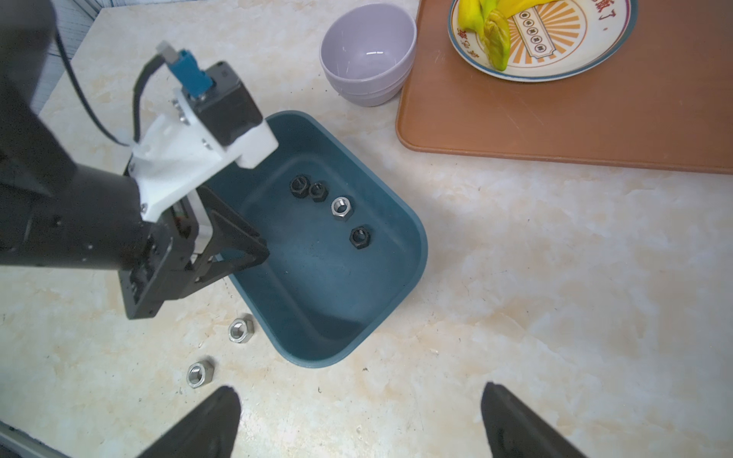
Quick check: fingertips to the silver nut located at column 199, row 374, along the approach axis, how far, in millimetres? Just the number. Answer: 134
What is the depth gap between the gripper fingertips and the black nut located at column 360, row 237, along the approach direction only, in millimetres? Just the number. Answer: 201
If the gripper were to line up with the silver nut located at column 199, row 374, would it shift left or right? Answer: left
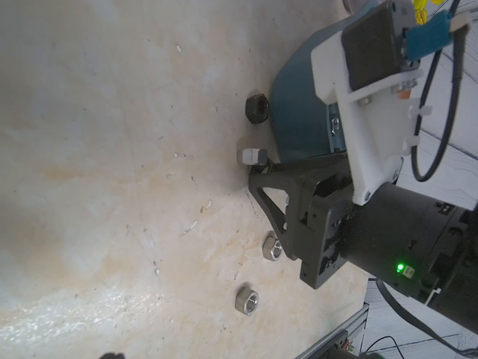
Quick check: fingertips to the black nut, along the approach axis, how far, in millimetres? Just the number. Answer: 173
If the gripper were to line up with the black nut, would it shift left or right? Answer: right
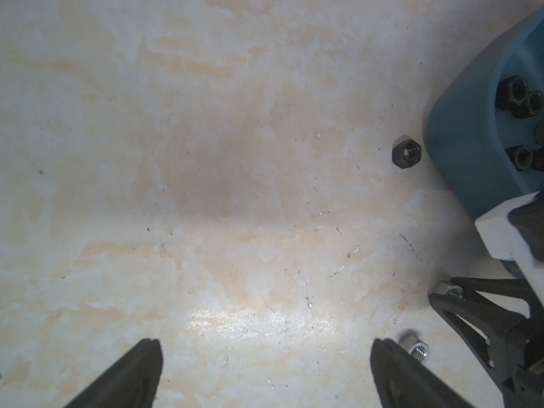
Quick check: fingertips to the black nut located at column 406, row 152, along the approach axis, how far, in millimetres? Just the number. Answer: 149
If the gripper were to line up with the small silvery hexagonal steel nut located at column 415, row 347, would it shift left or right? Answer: right
